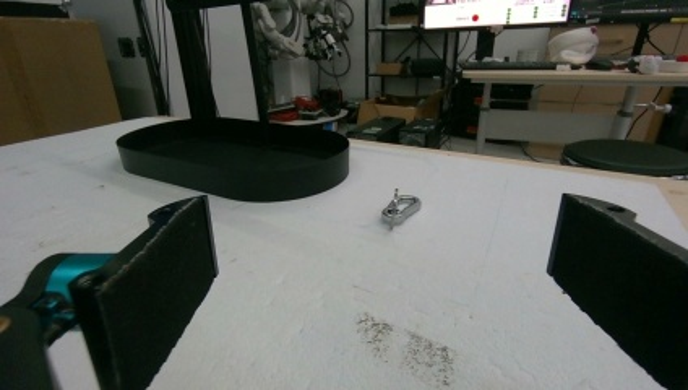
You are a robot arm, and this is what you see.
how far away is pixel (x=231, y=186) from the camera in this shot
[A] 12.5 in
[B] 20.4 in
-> A
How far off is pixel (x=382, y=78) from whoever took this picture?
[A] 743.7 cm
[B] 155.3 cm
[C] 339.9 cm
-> C
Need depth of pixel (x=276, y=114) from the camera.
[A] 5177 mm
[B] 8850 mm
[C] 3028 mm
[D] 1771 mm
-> C
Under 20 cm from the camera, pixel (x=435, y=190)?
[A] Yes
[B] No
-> B
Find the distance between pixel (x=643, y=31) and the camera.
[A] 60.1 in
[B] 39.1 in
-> A
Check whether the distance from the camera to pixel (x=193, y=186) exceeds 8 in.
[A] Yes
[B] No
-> A
